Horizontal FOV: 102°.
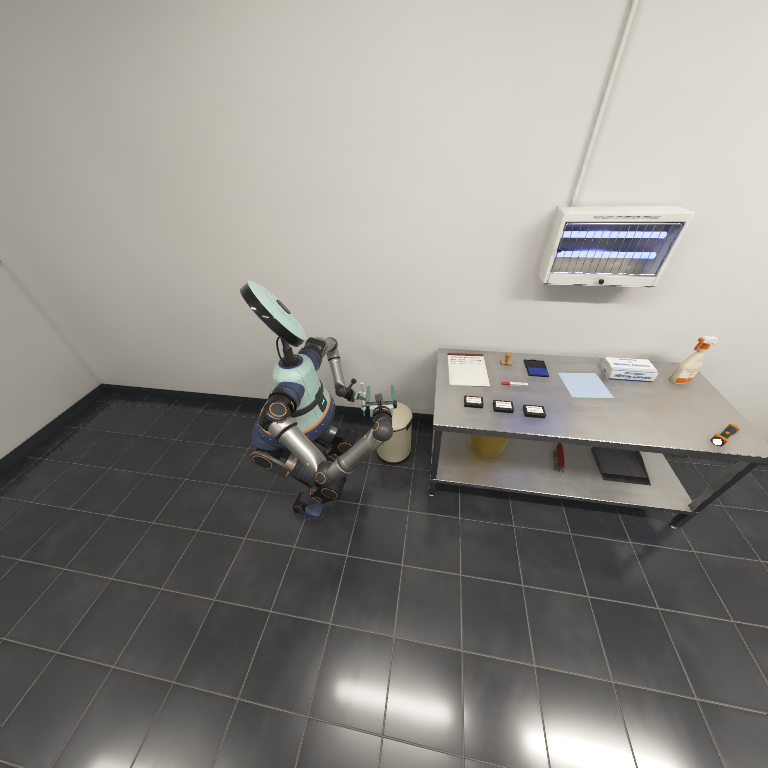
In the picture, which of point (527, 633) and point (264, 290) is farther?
point (527, 633)

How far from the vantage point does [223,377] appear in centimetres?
246.2

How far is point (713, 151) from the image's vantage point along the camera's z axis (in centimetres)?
118.2

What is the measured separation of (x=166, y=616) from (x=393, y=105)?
252.1 centimetres

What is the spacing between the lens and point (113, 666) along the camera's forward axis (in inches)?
54.01

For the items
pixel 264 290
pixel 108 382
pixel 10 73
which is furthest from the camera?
pixel 108 382

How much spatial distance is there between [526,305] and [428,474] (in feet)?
3.912

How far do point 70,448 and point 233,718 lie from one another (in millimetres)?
2255

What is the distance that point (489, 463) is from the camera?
73.46 inches

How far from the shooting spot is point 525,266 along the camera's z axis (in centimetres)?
155.7

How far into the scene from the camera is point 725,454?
1281 millimetres

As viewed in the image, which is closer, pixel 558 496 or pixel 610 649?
pixel 610 649

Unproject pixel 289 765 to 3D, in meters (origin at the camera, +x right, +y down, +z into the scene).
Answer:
(-0.348, 1.403, 1.139)

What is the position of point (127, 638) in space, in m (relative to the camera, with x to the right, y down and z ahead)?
(-1.197, 1.188, 1.445)

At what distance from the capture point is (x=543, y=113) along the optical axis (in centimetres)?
119.3

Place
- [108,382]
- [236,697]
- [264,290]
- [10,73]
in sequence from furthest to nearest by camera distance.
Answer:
1. [108,382]
2. [10,73]
3. [236,697]
4. [264,290]

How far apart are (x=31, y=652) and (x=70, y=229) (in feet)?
7.258

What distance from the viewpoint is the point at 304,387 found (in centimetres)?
128.8

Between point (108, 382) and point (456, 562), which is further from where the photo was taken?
point (108, 382)

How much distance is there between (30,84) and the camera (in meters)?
1.414

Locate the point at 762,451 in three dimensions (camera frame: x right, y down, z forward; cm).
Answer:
(155.8, 27.8, 127.4)

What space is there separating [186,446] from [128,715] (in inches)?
56.90

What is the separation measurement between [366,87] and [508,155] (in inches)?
24.93
